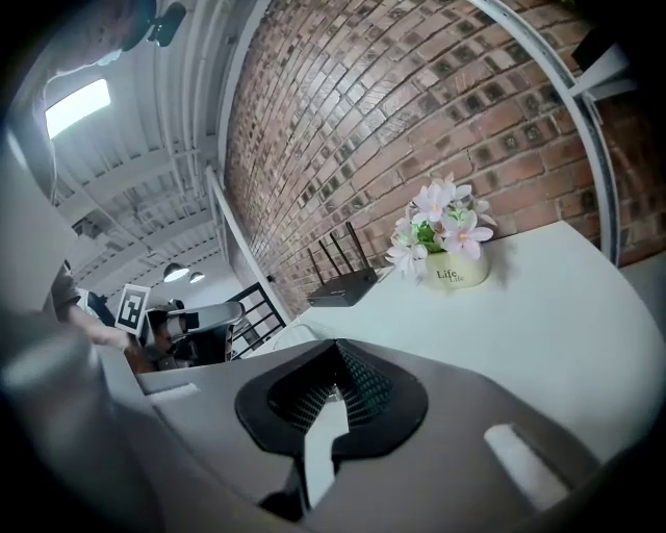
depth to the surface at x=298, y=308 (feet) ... 5
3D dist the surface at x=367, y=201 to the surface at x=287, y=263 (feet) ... 3
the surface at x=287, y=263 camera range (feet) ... 4
